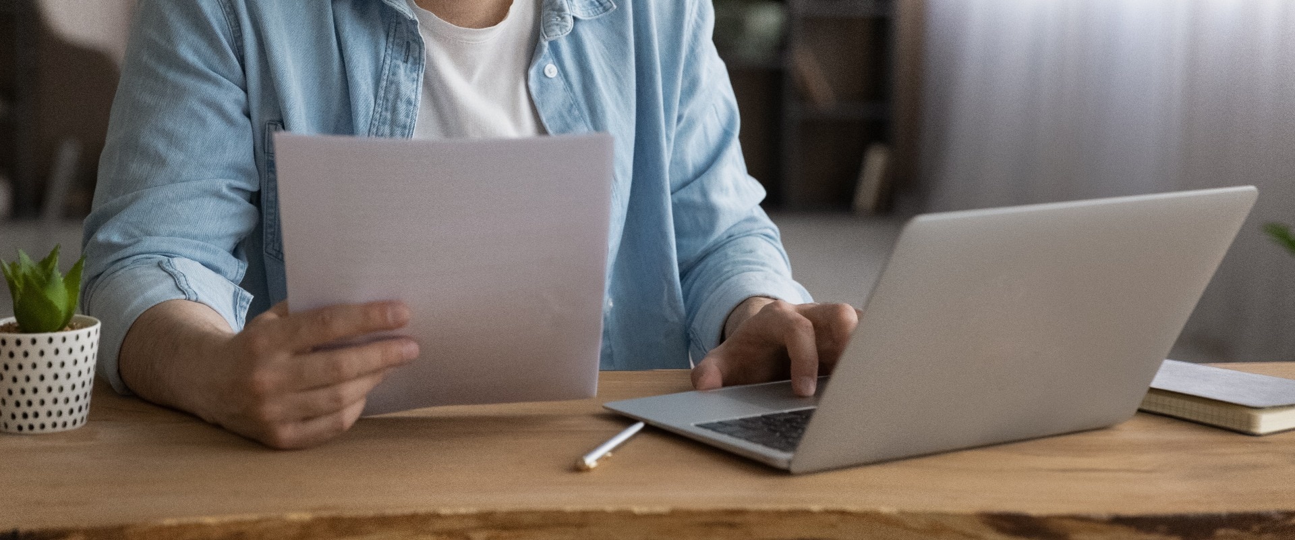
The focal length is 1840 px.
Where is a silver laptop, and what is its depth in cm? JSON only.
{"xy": [989, 332], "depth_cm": 110.4}
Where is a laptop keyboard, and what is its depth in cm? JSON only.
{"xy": [767, 428], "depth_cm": 118.5}
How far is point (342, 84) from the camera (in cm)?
158.9
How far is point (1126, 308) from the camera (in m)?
1.16
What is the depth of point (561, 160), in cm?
111.9
